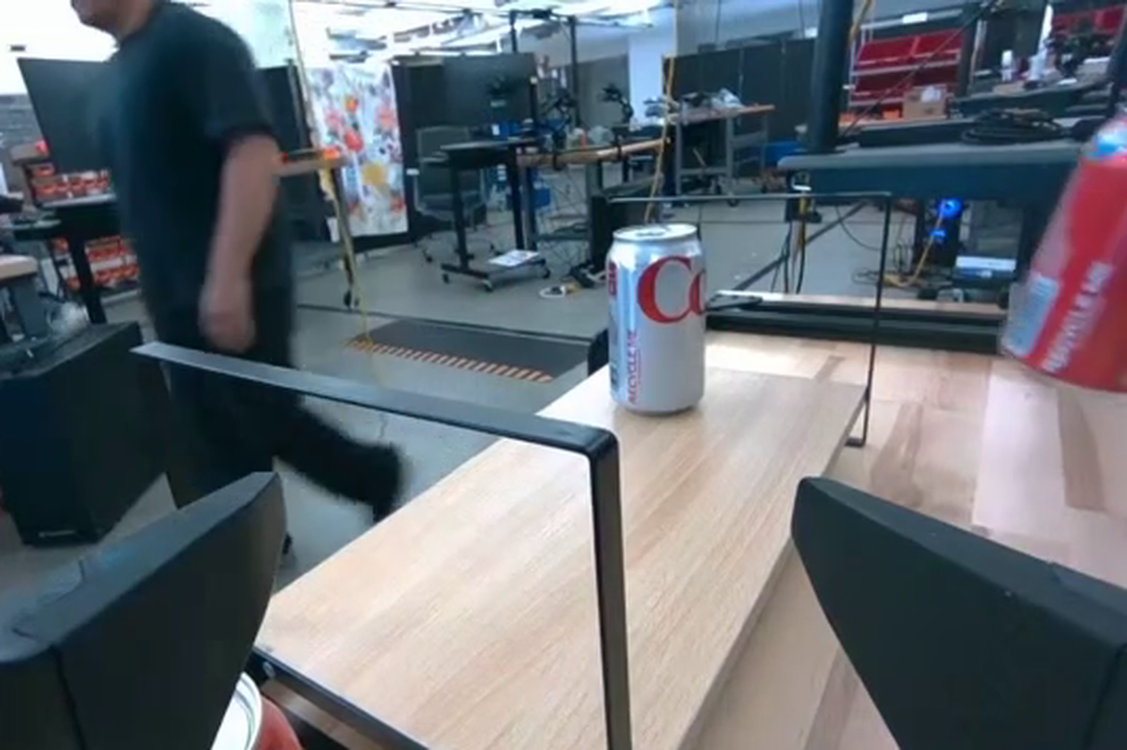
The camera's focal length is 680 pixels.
Based on the photo, the length of the Diet Coke can at (x=654, y=270) is estimated at 13 centimetres.
For the Diet Coke can at (x=654, y=270) versus the white-and-red can at (x=1085, y=249), the deeper object is the Diet Coke can.
The estimated width of the Diet Coke can at (x=654, y=270) is 6 centimetres.
